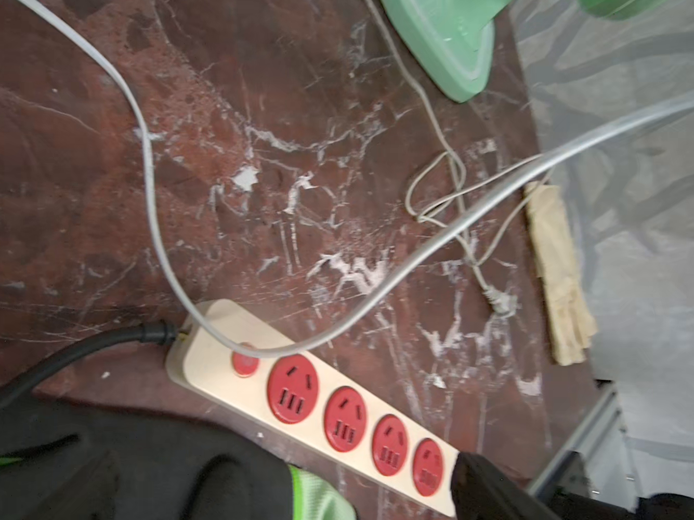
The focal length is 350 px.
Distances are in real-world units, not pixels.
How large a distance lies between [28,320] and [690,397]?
0.831 metres

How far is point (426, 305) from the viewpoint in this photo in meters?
0.351

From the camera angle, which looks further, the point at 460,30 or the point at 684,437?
the point at 684,437

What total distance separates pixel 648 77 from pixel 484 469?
2.355ft

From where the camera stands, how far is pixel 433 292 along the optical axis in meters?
0.362

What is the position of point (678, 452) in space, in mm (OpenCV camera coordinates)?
(507, 284, 638)

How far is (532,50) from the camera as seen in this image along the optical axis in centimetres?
69.4

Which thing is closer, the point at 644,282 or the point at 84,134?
the point at 84,134

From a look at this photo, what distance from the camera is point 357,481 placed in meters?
0.256

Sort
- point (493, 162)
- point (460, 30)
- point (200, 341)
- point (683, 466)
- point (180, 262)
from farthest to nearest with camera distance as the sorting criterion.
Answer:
point (683, 466)
point (493, 162)
point (460, 30)
point (180, 262)
point (200, 341)

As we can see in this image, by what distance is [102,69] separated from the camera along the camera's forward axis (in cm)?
17.8

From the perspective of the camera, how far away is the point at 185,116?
209 mm

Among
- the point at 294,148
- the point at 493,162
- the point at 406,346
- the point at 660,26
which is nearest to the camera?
the point at 294,148

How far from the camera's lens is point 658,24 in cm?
59.7

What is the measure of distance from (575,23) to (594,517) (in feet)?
2.181

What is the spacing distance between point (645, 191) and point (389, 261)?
1.690 ft

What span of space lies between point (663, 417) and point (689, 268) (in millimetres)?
224

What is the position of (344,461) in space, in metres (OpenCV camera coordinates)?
(-0.003, 0.118, 0.216)

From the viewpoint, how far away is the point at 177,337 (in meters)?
0.168

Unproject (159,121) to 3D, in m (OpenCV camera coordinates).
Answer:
(-0.113, -0.078, 0.196)

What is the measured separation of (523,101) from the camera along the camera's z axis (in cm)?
62.1

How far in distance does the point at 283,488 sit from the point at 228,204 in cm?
16.6

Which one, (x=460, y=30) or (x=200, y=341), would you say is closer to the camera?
(x=200, y=341)
